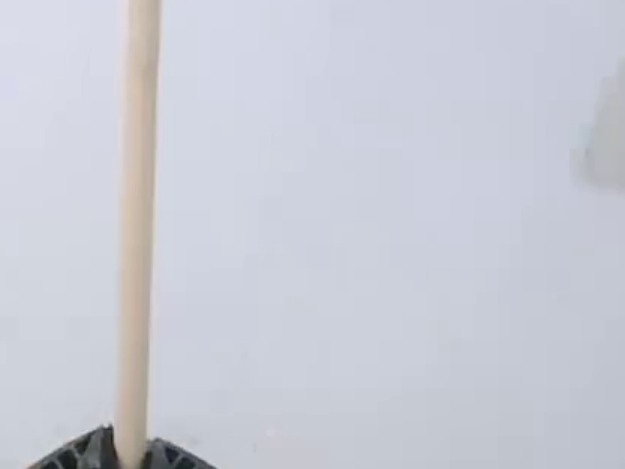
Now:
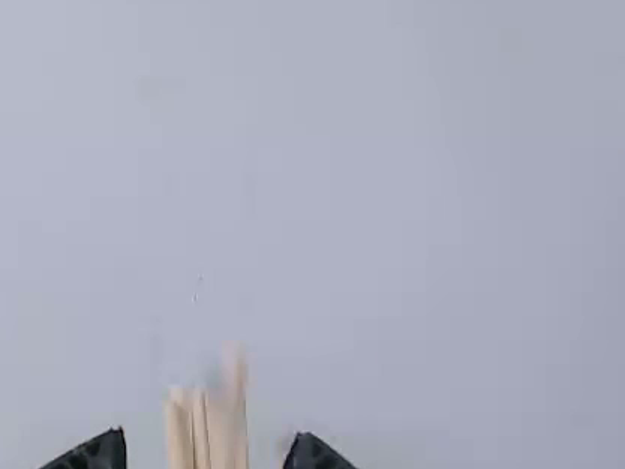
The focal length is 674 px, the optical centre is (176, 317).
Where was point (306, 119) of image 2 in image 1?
[377, 251]
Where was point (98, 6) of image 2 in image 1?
[226, 127]
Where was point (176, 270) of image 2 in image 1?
[242, 345]
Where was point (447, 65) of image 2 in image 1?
[499, 236]
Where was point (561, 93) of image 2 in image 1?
[586, 279]
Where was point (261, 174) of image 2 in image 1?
[331, 285]
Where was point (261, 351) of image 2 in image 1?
[300, 427]
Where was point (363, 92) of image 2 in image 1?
[427, 241]
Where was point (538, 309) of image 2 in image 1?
[538, 444]
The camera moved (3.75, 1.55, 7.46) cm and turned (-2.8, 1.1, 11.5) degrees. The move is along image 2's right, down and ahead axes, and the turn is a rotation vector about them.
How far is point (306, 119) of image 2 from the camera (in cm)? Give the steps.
In image 1: (377, 251)
Lens distortion: small
Corrected for the turn = (377, 251) rotated by (2.8, -1.1, -11.5) degrees = (344, 181)
Shift in y = 181 - 119 = 62 px
Pixels from centre = 181 - 317 = -136 px
Depth = (focal length * move down - pixels from centre * move ahead) / shift = (674 * 1.55 - (-136) * 7.46) / 62 = (1044.7 - (-1014.56)) / 62 = 2059.26 / 62 = 33.2 cm
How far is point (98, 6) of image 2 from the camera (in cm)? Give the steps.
In image 1: (226, 127)
Lens distortion: small
Corrected for the turn = (226, 127) rotated by (2.8, -1.1, -11.5) degrees = (171, 86)
Shift in y = 86 - 6 = 80 px
Pixels from centre = 86 - 317 = -231 px
Depth = (focal length * move down - pixels from centre * move ahead) / shift = (674 * 1.55 - (-231) * 7.46) / 80 = (1044.7 - (-1723.26)) / 80 = 2767.96 / 80 = 34.6 cm
